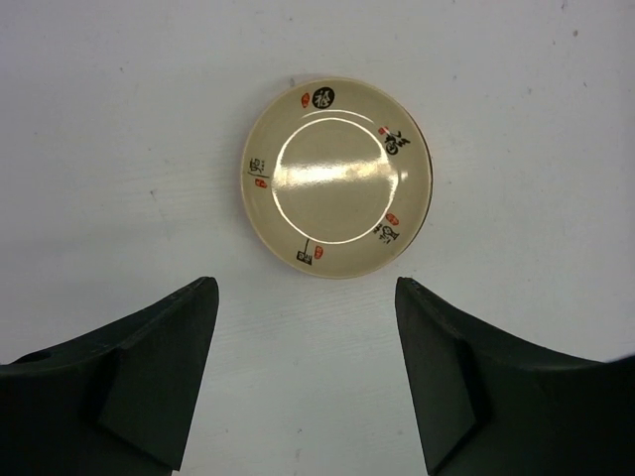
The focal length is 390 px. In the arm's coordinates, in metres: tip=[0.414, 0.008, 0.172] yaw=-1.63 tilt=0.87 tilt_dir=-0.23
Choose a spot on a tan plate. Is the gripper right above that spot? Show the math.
Tan plate: pixel (338, 177)
Spot straight below the gripper: (277, 259)
Offset right in the picture ≈ 0.049 m
Offset up in the picture ≈ 0.062 m
Picture right, in the arm's axes = (cos(yaw), sin(yaw)) = (cos(-1.63), sin(-1.63)) = (-0.059, -0.998)
Picture up, in the arm's axes = (-sin(yaw), cos(yaw)) = (0.998, -0.059)
Move = offset right × picture right + offset up × picture up = 0.049 × (-0.059, -0.998) + 0.062 × (0.998, -0.059) = (0.059, -0.053) m
Goal = tip + move = (0.414, 0.008) + (0.059, -0.053) = (0.473, -0.045) m
Distance to move = √(0.059² + (-0.053)²) = 0.079 m
Lined up (within 0.02 m)? 0.079 ≥ 0.02, so no
